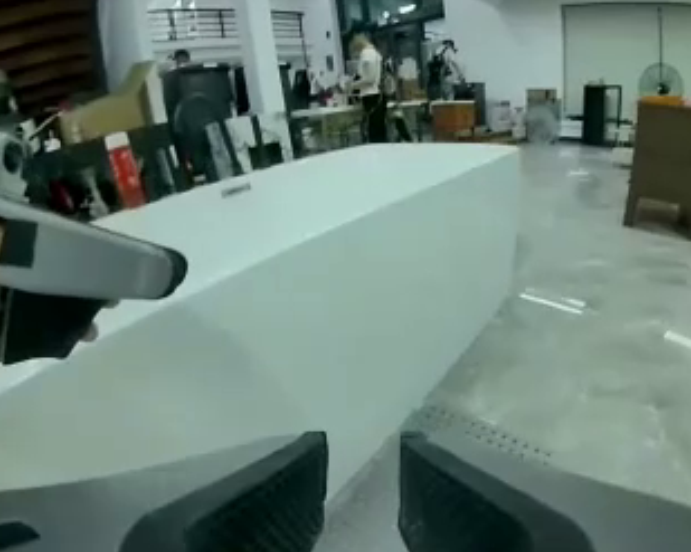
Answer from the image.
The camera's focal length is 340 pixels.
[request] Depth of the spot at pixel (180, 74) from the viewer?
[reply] approx. 235.3 cm
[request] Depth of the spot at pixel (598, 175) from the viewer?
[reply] approx. 313.3 cm
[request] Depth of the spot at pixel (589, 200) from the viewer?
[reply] approx. 241.3 cm
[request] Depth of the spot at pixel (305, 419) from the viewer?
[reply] approx. 59.9 cm
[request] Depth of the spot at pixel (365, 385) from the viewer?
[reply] approx. 70.4 cm
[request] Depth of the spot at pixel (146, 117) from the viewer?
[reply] approx. 219.4 cm
